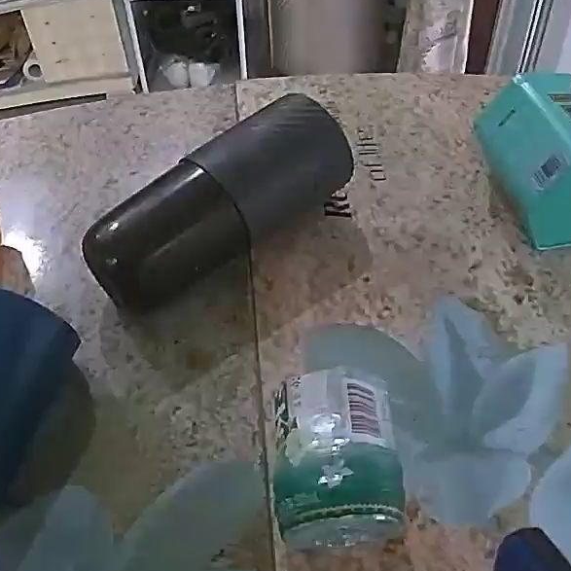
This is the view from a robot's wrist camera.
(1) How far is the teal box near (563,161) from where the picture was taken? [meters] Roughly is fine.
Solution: 0.32 m
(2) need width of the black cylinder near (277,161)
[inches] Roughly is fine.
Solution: 3 in
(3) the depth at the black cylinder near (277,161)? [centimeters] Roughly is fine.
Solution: 36 cm
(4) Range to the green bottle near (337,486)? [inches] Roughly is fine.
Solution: 10 in
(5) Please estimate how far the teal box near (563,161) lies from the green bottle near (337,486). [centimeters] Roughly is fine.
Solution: 25 cm
